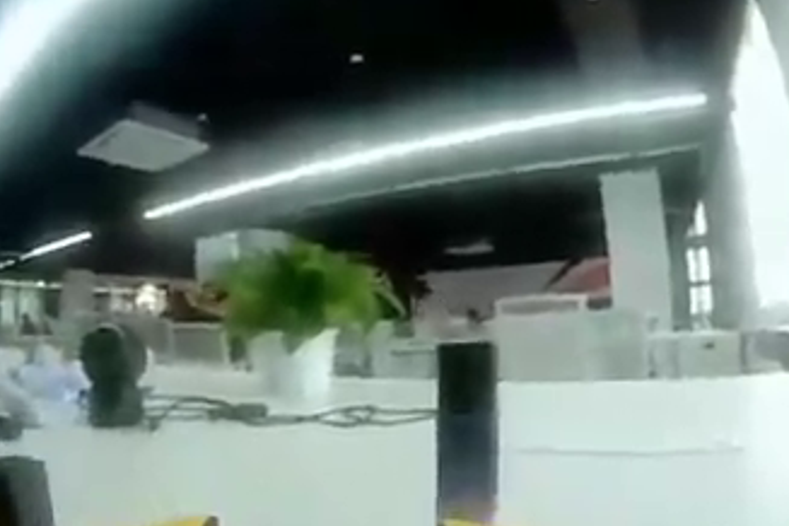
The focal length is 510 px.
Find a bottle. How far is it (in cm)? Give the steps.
Position in the image: (464, 433)
Edge pixels: (437, 430), (498, 430)
Size in pixels = 498 - 437 = 61 px
True size: about 2.9 cm
Depth = focal length * true size / size in pixels = 510 * 2.9 / 61 = 24.2 cm
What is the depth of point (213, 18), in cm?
264.5
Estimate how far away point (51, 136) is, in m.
3.703
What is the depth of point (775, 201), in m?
2.397
